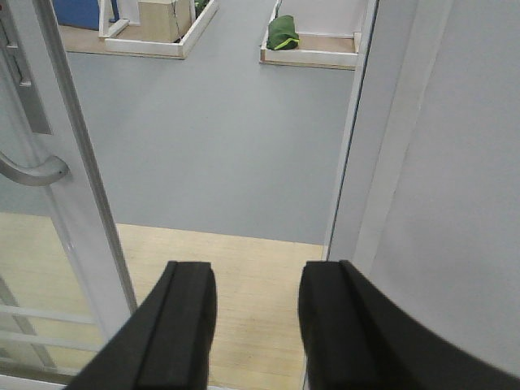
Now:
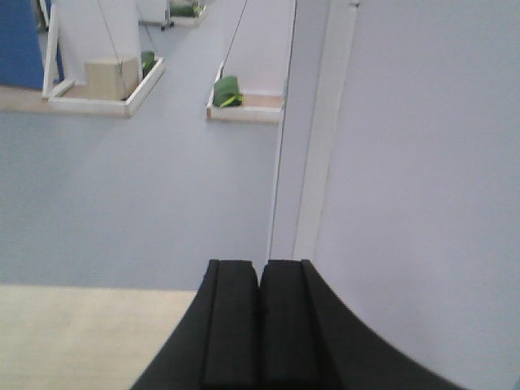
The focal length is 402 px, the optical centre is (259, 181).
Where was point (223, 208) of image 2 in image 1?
[275, 157]
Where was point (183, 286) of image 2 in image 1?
[235, 232]
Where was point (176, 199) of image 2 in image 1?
[229, 146]
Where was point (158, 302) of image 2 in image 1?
[212, 247]
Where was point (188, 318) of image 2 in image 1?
on the gripper
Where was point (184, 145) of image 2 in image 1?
[237, 89]
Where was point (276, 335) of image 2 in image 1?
on the gripper
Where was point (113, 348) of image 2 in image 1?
hidden
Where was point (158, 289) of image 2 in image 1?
[212, 235]
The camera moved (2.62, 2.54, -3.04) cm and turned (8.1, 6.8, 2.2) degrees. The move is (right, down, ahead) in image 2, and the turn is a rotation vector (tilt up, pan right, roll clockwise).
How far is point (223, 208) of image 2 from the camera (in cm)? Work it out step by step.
Match in image 1: (275, 157)
Lens distortion: small
Without the rotation = (275, 157) rotated by (-8.1, -6.8, -2.2) degrees = (227, 214)
Shift in y = 214 - 208 = 6 px, too small to triangulate
Depth ≈ 189.5 cm
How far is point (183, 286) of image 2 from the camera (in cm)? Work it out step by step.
Match in image 1: (235, 232)
Lens distortion: small
Without the rotation = (235, 232) rotated by (-8.1, -6.8, -2.2) degrees = (188, 294)
Shift in y = 294 - 286 = 8 px, too small to triangulate
Depth ≈ 145.9 cm
